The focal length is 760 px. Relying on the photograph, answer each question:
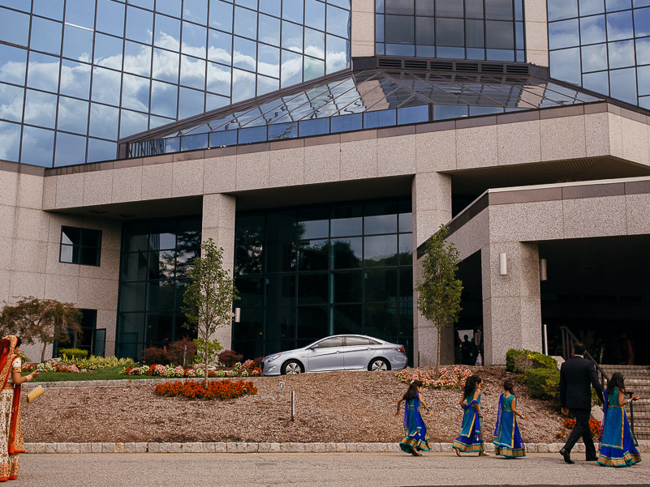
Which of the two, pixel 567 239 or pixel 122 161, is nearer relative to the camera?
pixel 567 239

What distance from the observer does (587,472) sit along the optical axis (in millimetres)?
10323

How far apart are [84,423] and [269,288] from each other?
17959mm

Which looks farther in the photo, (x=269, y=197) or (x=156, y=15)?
(x=156, y=15)

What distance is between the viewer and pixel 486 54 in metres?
38.9

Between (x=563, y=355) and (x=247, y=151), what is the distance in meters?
14.8

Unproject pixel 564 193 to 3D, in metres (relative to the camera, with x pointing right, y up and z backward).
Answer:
(6.09, 1.28, -19.28)

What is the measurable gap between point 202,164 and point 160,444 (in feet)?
60.5

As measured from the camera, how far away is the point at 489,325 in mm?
20256

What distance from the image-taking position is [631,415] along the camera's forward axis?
14.7m

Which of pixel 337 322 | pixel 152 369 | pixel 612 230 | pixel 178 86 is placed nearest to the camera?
pixel 612 230

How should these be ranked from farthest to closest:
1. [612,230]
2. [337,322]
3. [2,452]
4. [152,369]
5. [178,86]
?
1. [178,86]
2. [337,322]
3. [152,369]
4. [612,230]
5. [2,452]

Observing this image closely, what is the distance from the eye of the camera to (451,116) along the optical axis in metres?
27.5

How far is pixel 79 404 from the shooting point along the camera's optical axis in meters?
16.2

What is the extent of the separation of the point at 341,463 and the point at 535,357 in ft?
28.1

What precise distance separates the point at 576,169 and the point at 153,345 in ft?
65.2

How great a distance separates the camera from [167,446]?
45.3 ft

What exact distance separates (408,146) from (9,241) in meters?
17.4

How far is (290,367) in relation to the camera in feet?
74.6

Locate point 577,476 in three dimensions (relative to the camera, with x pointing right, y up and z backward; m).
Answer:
(3.27, -3.01, -9.81)

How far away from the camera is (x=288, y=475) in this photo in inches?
385

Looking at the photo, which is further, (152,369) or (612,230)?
(152,369)

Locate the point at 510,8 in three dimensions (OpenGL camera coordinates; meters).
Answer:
(9.72, 12.36, -39.82)
